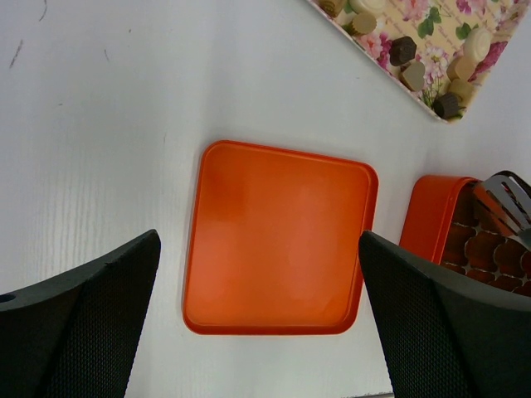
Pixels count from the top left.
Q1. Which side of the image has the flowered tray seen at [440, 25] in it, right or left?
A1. right

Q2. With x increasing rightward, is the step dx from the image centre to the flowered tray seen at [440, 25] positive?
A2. yes

